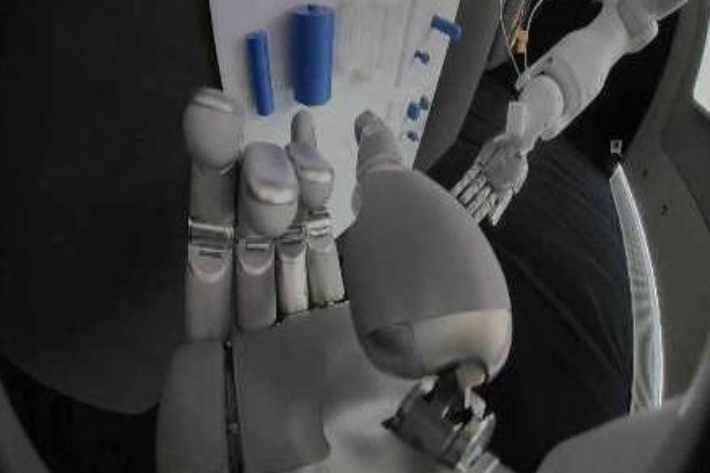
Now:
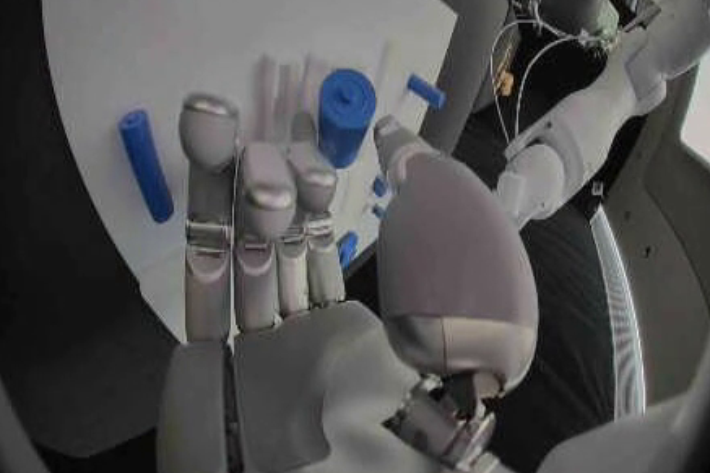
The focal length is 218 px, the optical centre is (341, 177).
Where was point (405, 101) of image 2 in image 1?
[430, 37]
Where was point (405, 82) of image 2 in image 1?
[429, 21]
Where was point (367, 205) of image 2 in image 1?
[403, 132]
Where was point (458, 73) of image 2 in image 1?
[471, 20]
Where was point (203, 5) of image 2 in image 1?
out of view
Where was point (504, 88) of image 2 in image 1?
[519, 45]
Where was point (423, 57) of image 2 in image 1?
[441, 3]
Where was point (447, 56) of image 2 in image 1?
[460, 3]
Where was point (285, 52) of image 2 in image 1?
out of view
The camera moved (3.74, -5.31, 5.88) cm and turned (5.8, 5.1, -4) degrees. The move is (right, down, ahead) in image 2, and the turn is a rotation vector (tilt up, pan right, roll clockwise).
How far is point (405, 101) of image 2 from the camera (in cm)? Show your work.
Same point in image 1: (430, 37)
Lens distortion: too large to triangulate
Estimated depth ≈ 25.7 cm
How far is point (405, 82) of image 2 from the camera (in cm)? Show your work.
Same point in image 1: (429, 21)
Lens distortion: too large to triangulate
Estimated depth ≈ 23.5 cm
